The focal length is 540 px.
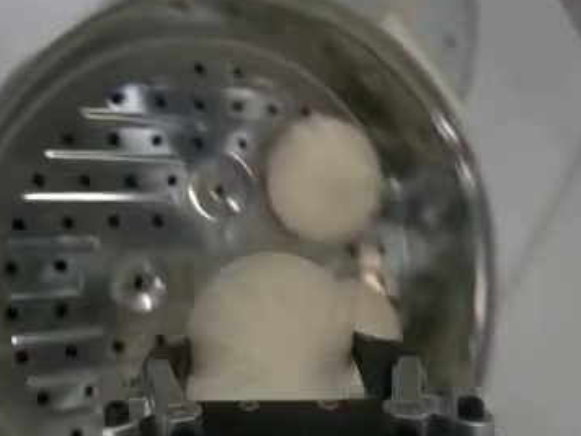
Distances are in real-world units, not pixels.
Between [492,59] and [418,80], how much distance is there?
37.8 cm

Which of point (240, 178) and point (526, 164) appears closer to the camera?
point (240, 178)

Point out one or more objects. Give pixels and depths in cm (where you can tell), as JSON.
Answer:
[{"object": "held baozi", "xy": [271, 329]}, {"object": "tray", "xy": [92, 245], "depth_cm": 29.0}]

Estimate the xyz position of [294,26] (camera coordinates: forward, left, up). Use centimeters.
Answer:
(31.5, -0.2, 11.1)

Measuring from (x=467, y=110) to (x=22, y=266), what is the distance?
0.504 metres

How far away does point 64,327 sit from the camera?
0.922 ft

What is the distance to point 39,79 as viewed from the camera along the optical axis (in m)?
0.234

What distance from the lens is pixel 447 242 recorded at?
358 mm

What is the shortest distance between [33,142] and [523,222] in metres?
0.560

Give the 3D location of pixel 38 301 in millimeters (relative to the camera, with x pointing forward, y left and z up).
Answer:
(275, 134, -44)

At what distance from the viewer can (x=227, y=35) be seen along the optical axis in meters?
0.328

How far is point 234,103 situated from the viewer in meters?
0.336

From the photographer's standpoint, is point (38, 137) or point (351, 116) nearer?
point (38, 137)

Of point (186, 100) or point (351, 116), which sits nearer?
point (186, 100)

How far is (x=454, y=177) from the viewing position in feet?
1.117

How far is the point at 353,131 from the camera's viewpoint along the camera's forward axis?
35.4 cm

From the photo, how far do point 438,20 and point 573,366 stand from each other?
1.249 feet

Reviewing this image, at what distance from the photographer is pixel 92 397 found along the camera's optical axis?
287 mm
